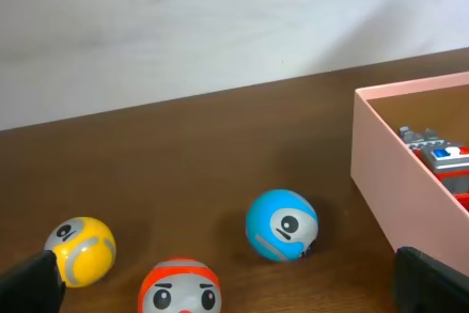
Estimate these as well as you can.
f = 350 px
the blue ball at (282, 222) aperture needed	2.1 inches
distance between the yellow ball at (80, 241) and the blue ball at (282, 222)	6.3 inches
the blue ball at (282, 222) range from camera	10.4 inches
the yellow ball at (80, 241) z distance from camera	10.9 inches
